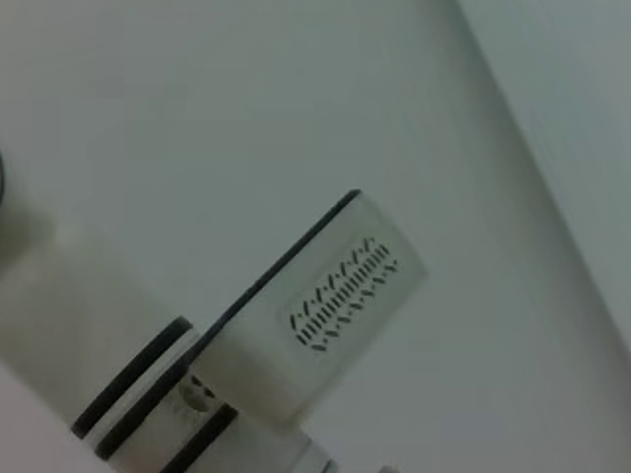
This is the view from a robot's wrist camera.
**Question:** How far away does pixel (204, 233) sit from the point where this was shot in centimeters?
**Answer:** 89.4 cm

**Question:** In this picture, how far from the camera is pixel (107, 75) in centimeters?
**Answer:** 87.7 cm

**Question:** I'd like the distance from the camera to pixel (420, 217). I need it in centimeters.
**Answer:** 94.0 cm

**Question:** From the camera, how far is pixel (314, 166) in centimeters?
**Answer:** 92.2 cm

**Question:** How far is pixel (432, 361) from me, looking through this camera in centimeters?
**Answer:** 93.7 cm

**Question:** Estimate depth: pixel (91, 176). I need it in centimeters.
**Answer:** 87.1 cm

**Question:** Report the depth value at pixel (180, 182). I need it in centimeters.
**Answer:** 89.0 cm

